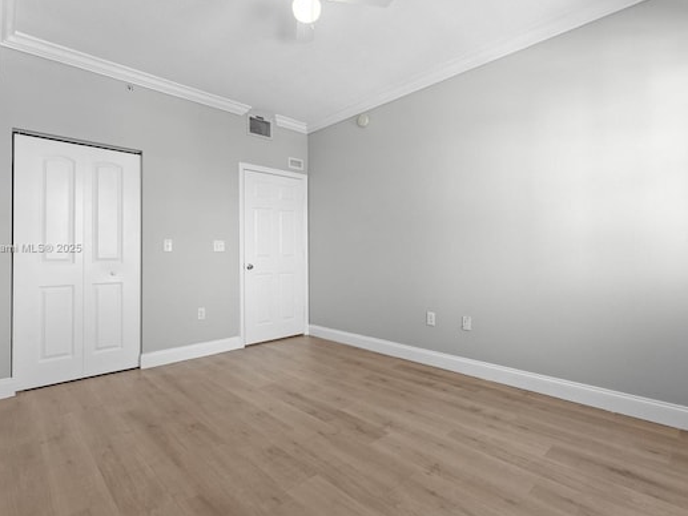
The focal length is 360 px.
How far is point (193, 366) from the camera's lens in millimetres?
3498

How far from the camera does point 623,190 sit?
245 cm

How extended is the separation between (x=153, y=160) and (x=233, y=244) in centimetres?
119

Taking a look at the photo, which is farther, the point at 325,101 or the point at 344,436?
the point at 325,101

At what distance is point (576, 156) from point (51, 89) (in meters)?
4.23

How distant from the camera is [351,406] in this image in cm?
260

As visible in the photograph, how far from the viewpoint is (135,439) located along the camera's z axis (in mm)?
2135

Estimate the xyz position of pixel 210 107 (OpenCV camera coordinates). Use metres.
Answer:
(-1.48, -1.68, 3.90)

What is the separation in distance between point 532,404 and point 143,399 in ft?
9.49

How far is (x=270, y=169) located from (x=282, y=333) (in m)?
2.08

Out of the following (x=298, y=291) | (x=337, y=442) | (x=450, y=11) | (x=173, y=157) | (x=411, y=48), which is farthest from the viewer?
(x=298, y=291)

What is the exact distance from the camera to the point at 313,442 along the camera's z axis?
83.2 inches

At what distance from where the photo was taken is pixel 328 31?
2.74 metres

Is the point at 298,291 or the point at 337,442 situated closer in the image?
the point at 337,442

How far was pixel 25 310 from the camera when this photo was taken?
282 centimetres

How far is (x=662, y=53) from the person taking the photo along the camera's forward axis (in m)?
2.29

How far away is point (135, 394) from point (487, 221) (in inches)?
127

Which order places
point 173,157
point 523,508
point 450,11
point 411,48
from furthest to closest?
point 173,157 > point 411,48 > point 450,11 > point 523,508

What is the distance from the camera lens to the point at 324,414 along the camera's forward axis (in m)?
2.47

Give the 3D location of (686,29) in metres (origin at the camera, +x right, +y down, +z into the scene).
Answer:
(2.10, -1.41, 2.20)

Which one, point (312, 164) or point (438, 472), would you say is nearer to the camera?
point (438, 472)

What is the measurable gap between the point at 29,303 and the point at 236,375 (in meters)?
1.75

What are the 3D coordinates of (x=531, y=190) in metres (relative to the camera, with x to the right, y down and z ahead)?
(1.49, -0.54, 2.87)
